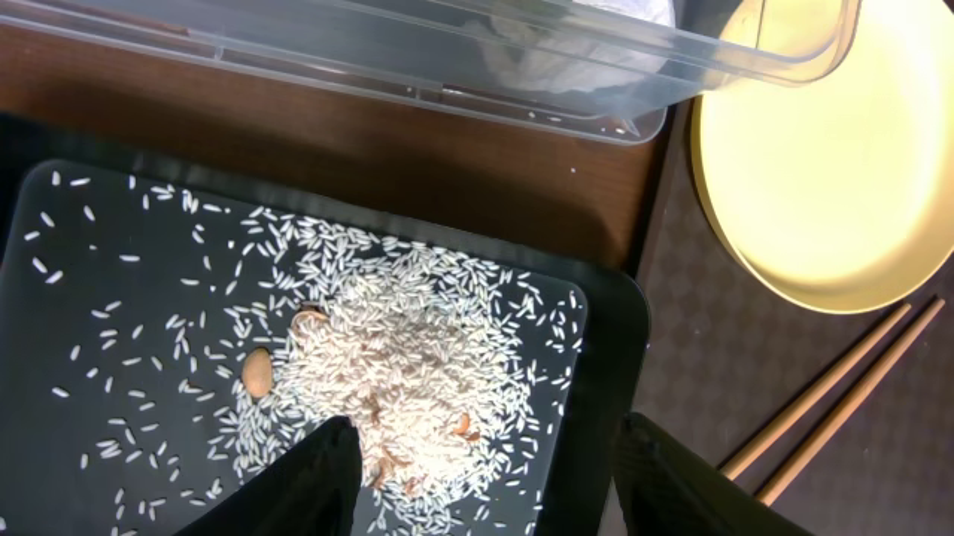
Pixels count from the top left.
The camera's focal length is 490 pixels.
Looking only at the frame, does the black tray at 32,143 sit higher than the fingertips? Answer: yes
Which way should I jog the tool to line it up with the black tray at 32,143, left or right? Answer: left
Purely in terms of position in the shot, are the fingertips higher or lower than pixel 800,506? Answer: higher
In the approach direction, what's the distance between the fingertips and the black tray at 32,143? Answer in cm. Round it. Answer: 11
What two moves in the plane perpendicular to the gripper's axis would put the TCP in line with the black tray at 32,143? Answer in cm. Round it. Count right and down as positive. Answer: (-16, -4)
